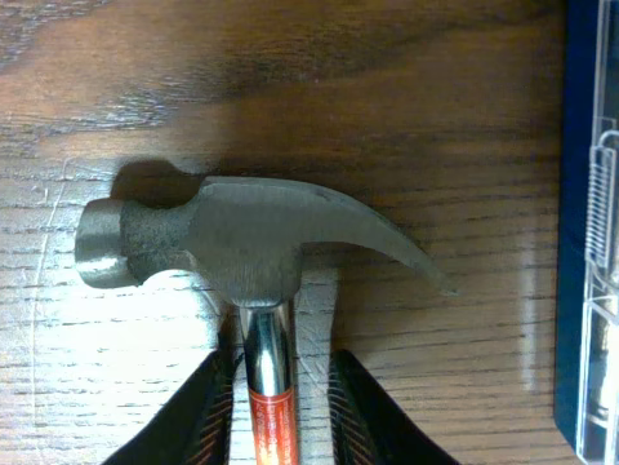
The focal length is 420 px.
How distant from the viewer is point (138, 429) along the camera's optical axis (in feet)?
0.337

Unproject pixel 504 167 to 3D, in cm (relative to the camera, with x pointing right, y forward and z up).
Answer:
(3.8, 8.3, 1.3)

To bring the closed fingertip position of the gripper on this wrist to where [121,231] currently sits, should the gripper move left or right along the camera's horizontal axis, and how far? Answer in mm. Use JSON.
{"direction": "left", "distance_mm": 24}

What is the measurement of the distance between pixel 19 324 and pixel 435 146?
97 mm

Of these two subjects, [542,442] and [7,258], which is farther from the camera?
[542,442]

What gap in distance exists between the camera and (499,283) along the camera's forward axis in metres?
0.093

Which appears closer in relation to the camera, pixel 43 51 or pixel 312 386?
pixel 43 51

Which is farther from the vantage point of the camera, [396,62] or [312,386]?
[312,386]

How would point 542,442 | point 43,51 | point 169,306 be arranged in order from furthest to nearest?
1. point 542,442
2. point 169,306
3. point 43,51

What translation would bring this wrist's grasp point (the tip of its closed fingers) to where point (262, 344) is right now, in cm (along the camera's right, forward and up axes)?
(-0.2, -1.5, 1.3)

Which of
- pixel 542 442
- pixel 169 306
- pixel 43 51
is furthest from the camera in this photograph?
pixel 542 442

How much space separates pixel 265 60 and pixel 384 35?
0.84 inches

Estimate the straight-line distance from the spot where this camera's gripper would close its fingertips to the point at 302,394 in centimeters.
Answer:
0.9

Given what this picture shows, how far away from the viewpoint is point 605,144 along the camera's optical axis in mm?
70

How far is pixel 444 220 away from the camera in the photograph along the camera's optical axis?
0.284 feet

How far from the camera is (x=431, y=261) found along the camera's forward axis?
9.0 centimetres

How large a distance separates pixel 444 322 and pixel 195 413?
0.189 feet

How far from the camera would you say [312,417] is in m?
0.104

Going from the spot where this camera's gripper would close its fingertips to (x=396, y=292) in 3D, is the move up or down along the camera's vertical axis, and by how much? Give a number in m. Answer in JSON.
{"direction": "up", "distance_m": 0.021}

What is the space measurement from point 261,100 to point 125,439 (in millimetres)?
91

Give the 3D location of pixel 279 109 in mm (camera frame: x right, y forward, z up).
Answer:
(-6, 77, 23)

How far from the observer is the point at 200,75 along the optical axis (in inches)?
2.90

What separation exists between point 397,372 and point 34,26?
4.02 inches

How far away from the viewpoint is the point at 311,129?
7.8cm

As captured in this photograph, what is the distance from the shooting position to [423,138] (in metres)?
0.080

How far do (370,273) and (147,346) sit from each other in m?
0.053

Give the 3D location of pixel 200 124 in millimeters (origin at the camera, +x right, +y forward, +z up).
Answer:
(-20, 77, 20)
